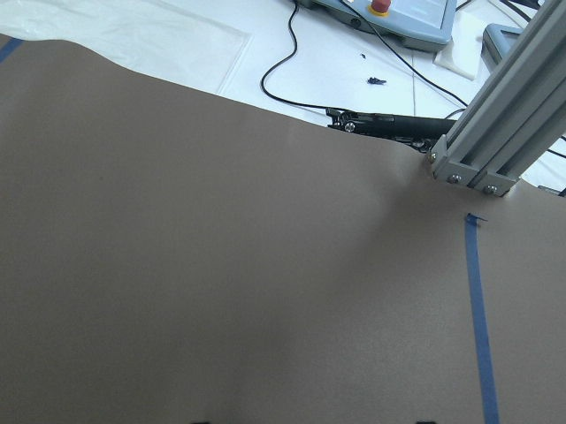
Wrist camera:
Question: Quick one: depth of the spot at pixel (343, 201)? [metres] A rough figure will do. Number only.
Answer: 0.32

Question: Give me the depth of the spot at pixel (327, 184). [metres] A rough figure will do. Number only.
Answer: 0.33

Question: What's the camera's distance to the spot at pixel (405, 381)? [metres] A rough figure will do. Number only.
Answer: 0.25

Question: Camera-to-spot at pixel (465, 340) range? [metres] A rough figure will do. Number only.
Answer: 0.27

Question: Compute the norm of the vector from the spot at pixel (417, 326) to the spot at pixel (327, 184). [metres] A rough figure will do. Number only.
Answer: 0.12

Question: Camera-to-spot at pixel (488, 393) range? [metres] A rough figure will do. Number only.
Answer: 0.25

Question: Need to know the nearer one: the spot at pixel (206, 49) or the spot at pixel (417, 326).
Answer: spot at pixel (417, 326)

